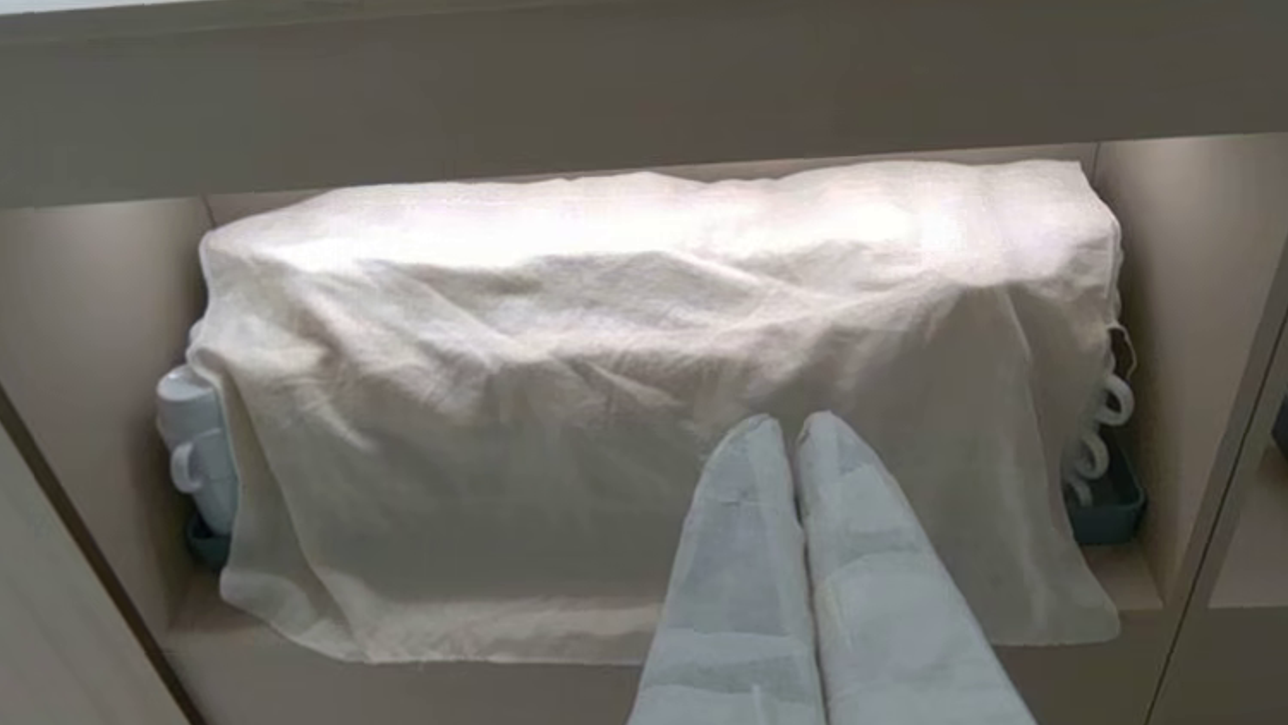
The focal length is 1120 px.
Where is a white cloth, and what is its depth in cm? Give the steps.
Position in the image: (641, 401)
Endpoints: (232, 436), (1102, 398)
Apparent span = sqrt((1102 - 232)**2 + (436 - 398)**2) = 871 px
Physical span ~ 67.6 cm
Depth = focal length * physical span / apparent span = 1120 * 67.6 / 871 = 86.9 cm
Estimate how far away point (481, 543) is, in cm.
90.7
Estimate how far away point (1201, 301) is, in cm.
76.6
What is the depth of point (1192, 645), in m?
0.90
